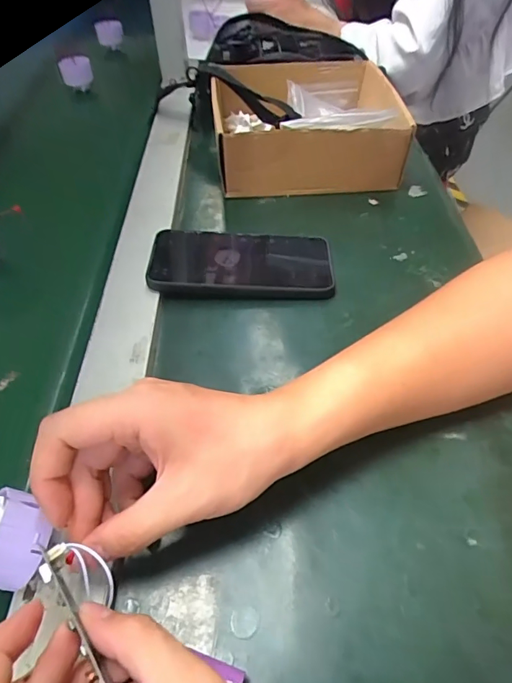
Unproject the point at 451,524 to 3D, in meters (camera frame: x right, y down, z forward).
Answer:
(0.115, 0.107, 0.264)

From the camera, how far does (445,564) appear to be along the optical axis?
0.250m

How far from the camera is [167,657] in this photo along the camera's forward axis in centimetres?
17.8

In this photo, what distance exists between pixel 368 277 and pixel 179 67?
0.490 meters

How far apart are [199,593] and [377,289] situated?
0.922 ft

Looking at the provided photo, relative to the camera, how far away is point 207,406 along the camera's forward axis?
0.226 m

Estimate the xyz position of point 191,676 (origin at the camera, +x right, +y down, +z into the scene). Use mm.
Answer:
(-25, 130, 173)

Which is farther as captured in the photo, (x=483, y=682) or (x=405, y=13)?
(x=405, y=13)

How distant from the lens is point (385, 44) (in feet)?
2.277

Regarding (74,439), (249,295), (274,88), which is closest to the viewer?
(74,439)

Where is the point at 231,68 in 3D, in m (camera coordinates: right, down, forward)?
(-0.029, -0.326, 0.535)

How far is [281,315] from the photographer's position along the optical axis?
15.09 inches

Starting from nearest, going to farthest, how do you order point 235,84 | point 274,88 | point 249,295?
point 249,295 → point 235,84 → point 274,88

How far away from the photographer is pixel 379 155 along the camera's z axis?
1.530ft

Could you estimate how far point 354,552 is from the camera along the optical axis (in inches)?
9.99

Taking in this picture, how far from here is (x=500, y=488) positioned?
0.909ft

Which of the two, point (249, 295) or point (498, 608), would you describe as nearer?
point (498, 608)

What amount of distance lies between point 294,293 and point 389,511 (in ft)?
0.622

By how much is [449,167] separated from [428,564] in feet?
3.048

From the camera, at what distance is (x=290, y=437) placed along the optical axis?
23.6cm

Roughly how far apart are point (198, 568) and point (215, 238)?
28.0cm

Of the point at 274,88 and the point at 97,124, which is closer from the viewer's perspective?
the point at 274,88

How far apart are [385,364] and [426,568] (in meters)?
0.115
